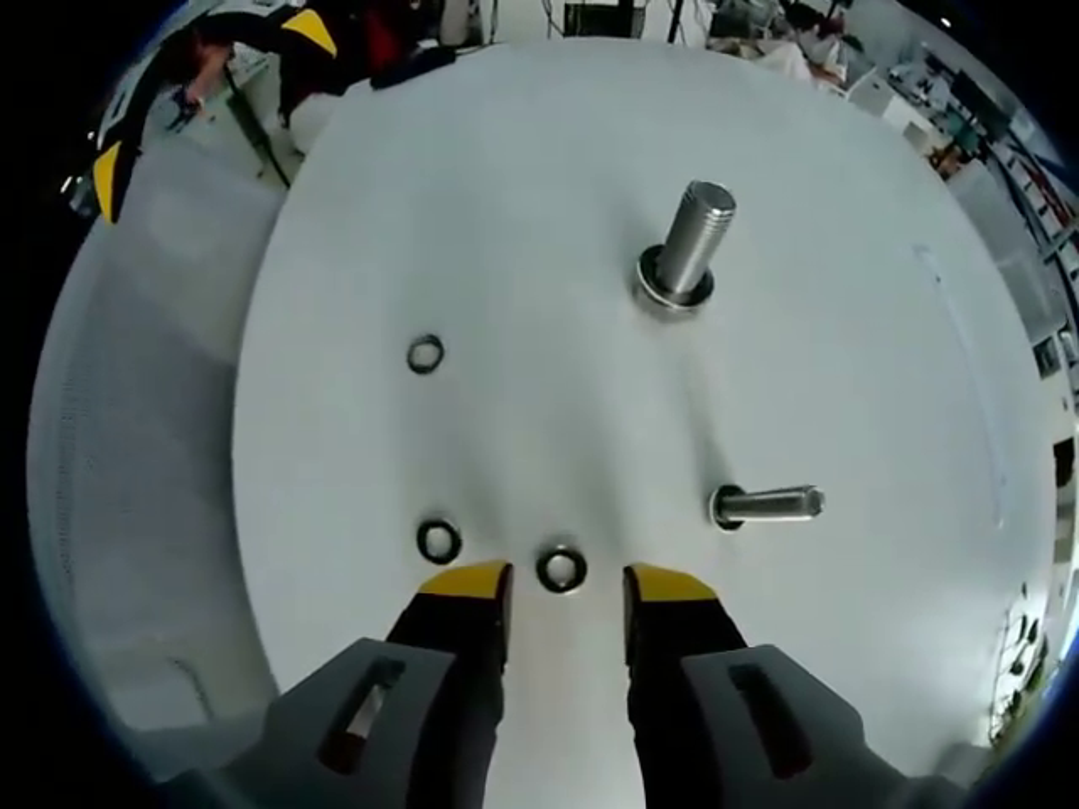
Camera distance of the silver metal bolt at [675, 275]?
Around 12.9 cm.
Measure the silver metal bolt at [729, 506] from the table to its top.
It's 5.8 cm tall.
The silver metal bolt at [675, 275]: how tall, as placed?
It stands 6.4 cm high.
